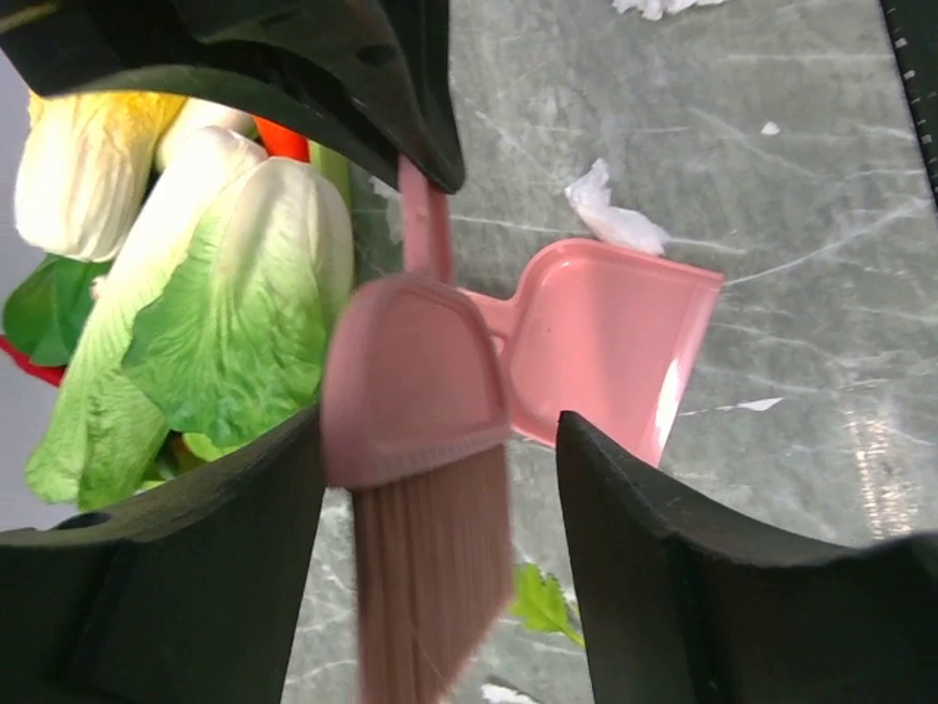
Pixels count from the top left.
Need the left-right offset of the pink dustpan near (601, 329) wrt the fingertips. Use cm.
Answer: right: 9.7 cm
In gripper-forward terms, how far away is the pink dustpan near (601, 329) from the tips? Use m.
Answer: 0.189 m
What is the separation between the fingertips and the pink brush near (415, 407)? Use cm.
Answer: 0.9 cm
